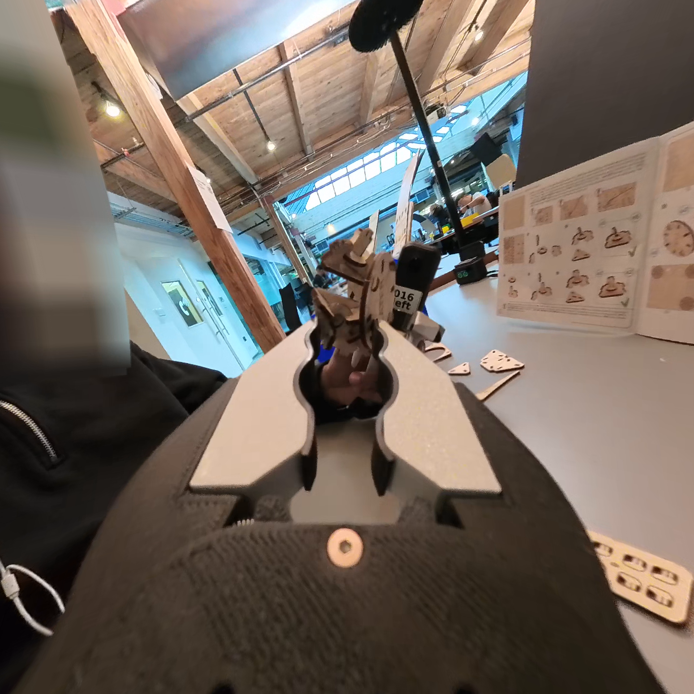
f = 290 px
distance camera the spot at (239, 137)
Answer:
454.6 centimeters or so.
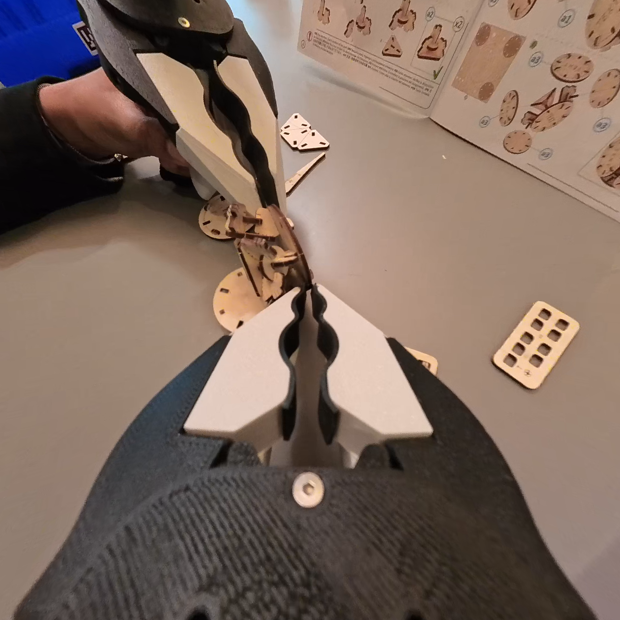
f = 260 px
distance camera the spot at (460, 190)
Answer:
20.8 centimeters or so.
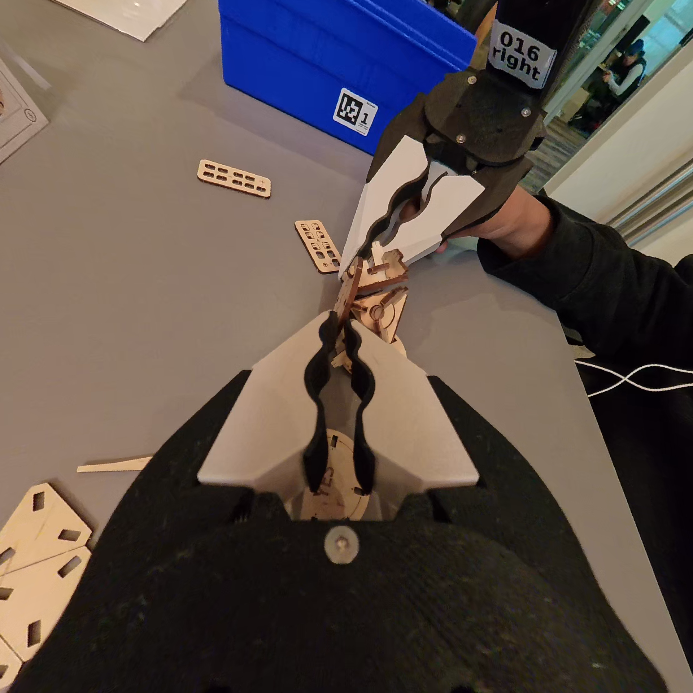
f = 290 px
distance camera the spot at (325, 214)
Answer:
25.9 centimeters or so.
